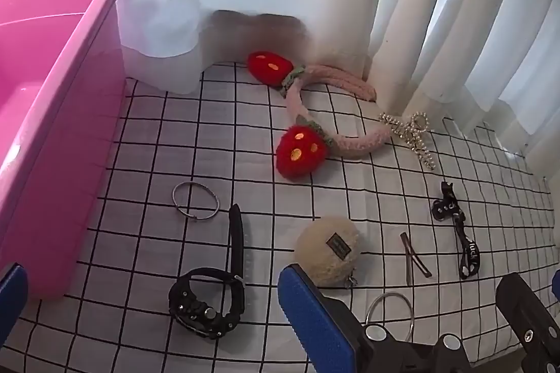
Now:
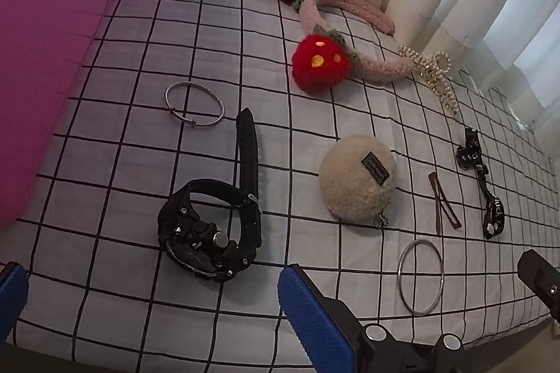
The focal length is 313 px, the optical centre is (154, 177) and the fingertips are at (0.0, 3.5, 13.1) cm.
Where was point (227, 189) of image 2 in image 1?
[219, 272]
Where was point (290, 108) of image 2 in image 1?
[273, 196]
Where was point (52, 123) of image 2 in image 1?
[85, 219]
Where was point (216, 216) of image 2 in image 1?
[213, 290]
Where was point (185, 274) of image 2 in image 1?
[190, 333]
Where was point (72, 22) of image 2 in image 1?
[94, 127]
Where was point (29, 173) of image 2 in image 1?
[71, 259]
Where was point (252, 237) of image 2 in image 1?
[238, 306]
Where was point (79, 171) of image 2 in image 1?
[109, 258]
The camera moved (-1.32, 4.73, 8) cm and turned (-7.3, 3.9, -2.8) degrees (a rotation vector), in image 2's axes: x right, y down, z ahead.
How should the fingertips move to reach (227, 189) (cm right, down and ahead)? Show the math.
Match in image 1: (219, 272)
Lens distortion: too large to triangulate
Depth by eye ≈ 21.6 cm
Right of the camera = (x - centre x) · depth / focal length = (227 - 154) · 21.6 / 313 = 5.0 cm
Down from the camera = (y - centre y) · depth / focal length = (189 - 177) · 21.6 / 313 = 0.8 cm
Offset = (right, down, depth) - fingertips = (5.0, 0.8, 21.6) - (0.0, 3.5, 13.1) = (5.0, -2.7, 8.5) cm
If I closed now, would that point be between the fingertips? no
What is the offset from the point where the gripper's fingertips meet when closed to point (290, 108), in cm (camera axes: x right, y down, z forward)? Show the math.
Match in image 1: (273, 196)
Lens distortion: too large to triangulate
Depth by eye ≈ 26.3 cm
Right of the camera ≈ 12.5 cm
Down from the camera ≈ -6.3 cm
Offset = (right, down, depth) - fingertips = (12.5, -6.3, 26.3) - (0.0, 3.5, 13.1) = (12.5, -9.8, 13.2) cm
If I closed now, would that point be between the fingertips? no
